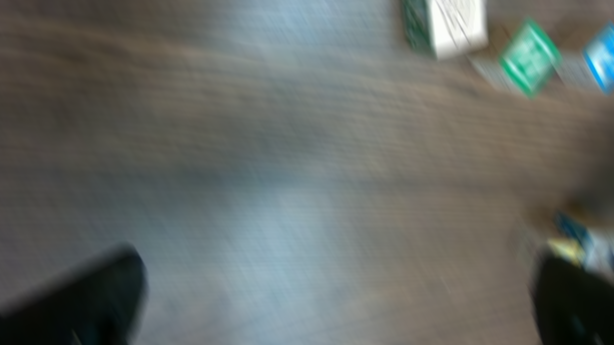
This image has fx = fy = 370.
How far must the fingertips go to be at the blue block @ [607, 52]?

about 8.7 inches

